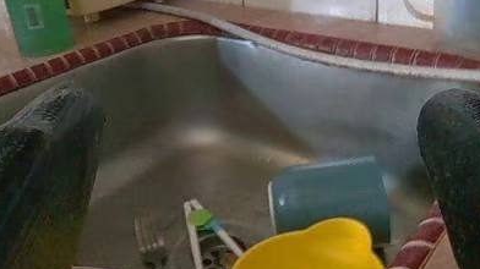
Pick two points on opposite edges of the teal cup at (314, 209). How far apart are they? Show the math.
Actual span ≈ 9.8 cm
Opposite edges: (270, 216), (388, 199)
Span in pixels = √((388 - 270)² + (216 - 199)²) = 119 px
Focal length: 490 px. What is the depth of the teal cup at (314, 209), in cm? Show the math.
Distance = focal length × actual span / span in pixels = 490 × 9.8 / 119 = 40.4 cm
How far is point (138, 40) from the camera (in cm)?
59.1
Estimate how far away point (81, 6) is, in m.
0.603
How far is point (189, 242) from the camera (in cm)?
48.8
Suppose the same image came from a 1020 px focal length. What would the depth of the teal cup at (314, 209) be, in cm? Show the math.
Distance = focal length × actual span / span in pixels = 1020 × 9.8 / 119 = 84.0 cm
